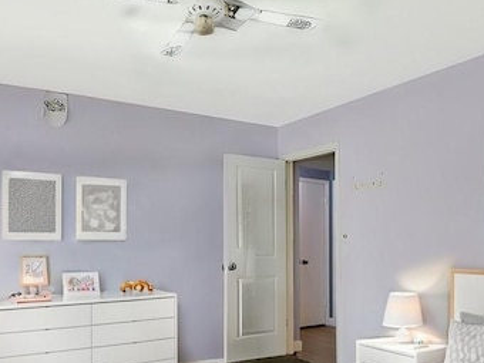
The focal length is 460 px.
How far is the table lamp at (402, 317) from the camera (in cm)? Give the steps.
Edges: (402, 291), (403, 342)
Actual span: about 36.9 cm
Span in the image = sqrt((403 - 402)^2 + (342 - 291)^2) = 51 px
Distance = focal length * actual span / span in the image = 460 * 36.9 / 51 = 332.8 cm
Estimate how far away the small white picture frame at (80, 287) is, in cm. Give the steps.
Edges: (62, 285), (100, 285)
Actual span: about 31.6 cm
Span in the image = 100 - 62 = 38 px
Distance = focal length * actual span / span in the image = 460 * 31.6 / 38 = 382.5 cm
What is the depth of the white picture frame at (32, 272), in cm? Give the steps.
Edges: (35, 255), (35, 294)
Actual span: about 31.5 cm
Span in the image = 294 - 255 = 39 px
Distance = focal length * actual span / span in the image = 460 * 31.5 / 39 = 371.5 cm
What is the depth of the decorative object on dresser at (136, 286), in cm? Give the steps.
Edges: (119, 287), (154, 286)
Actual span: about 30.7 cm
Span in the image = sqrt((154 - 119)^2 + (287 - 286)^2) = 35 px
Distance = focal length * actual span / span in the image = 460 * 30.7 / 35 = 403.5 cm
